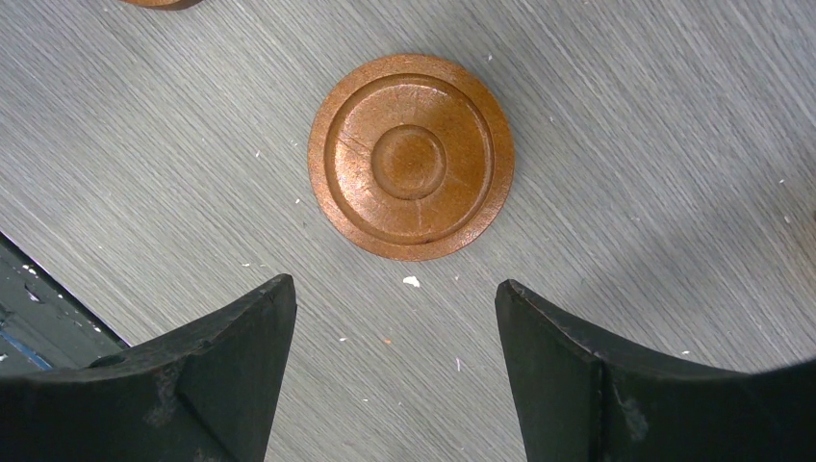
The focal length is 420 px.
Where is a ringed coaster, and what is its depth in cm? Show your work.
Pixel: (412, 161)
Endpoints: (308, 157), (513, 157)
Size in the image = 513 - 308 = 205 px
True size: about 10.8 cm
Distance = focal length * true size / size in the image = 420 * 10.8 / 205 = 22.1 cm
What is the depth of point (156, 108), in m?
0.236
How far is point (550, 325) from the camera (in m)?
0.097
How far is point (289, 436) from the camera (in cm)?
30.6
